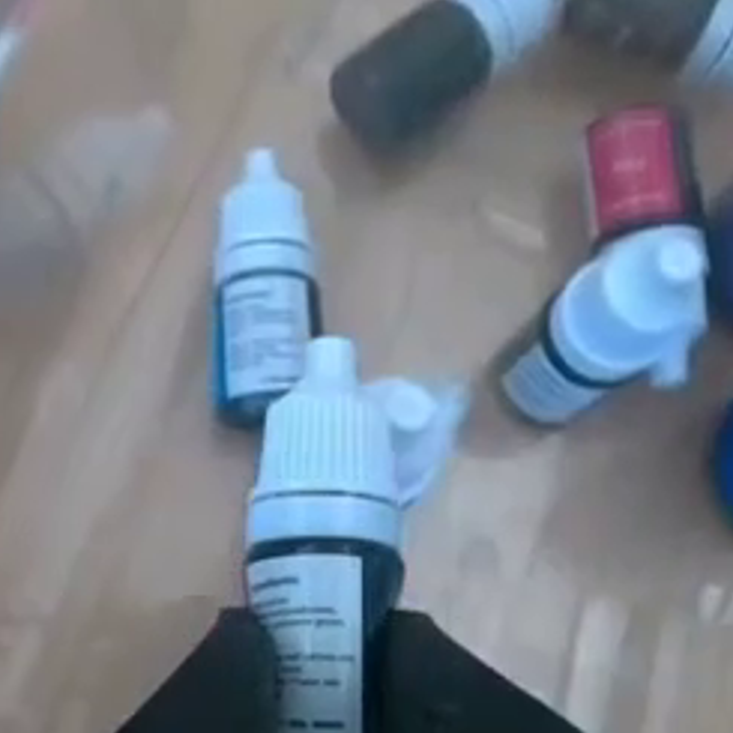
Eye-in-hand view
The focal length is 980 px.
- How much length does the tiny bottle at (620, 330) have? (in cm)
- The longest side of the tiny bottle at (620, 330) is approximately 3.5 cm.
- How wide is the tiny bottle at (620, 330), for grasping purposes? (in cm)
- The span of the tiny bottle at (620, 330) from edge to edge is 1.9 cm.
